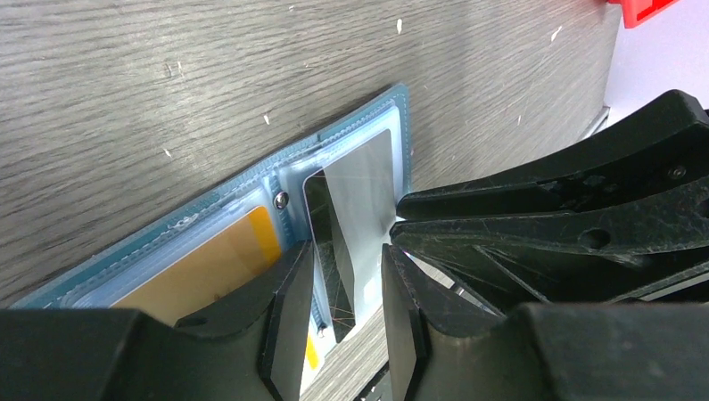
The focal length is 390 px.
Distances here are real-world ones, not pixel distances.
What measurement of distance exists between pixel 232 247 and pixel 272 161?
1.24 inches

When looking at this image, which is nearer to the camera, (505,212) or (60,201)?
(60,201)

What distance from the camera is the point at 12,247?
85 millimetres

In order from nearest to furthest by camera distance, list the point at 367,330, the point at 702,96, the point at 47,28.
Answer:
the point at 47,28 < the point at 367,330 < the point at 702,96

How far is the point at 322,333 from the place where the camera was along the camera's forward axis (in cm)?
16.8

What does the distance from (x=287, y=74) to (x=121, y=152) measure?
58 mm

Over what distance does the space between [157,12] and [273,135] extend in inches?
1.94

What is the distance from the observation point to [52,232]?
9.0 cm

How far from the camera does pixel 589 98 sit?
1.640ft

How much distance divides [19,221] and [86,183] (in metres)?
0.016

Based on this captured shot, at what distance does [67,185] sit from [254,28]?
6.8 centimetres

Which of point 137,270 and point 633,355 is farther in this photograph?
point 137,270

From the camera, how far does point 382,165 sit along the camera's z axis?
175 millimetres

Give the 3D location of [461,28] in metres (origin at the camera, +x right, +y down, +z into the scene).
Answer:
(0.058, -0.094, 0.211)

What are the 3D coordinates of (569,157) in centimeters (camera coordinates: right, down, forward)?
(9.1, -1.8, 16.2)

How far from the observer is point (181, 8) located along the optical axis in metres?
0.100

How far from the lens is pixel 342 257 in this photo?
16.7 centimetres

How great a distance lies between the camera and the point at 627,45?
1.797 feet

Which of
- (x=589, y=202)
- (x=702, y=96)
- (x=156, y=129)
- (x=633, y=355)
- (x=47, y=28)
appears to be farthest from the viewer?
(x=702, y=96)

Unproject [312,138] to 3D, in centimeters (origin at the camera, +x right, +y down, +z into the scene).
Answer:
(-1.6, -2.3, 14.3)

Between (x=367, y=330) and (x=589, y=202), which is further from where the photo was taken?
(x=367, y=330)

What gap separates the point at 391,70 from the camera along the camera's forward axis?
0.173 m

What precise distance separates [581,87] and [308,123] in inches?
16.99
